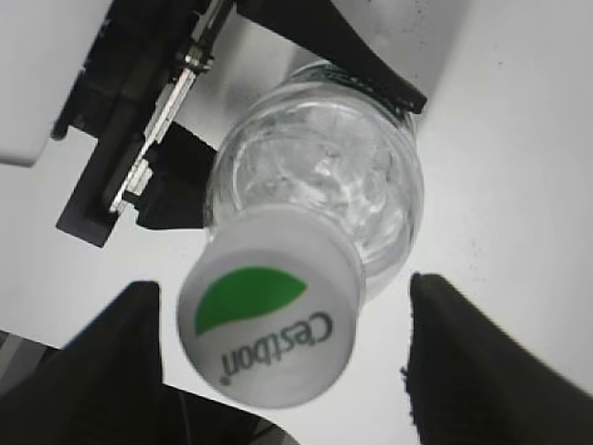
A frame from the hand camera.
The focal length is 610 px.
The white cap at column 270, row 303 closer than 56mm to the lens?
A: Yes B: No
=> B
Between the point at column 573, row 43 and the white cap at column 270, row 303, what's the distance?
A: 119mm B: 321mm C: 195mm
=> C
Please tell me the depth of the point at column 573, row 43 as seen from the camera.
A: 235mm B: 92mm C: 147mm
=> A
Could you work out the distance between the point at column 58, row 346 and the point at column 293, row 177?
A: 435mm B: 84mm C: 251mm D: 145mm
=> C
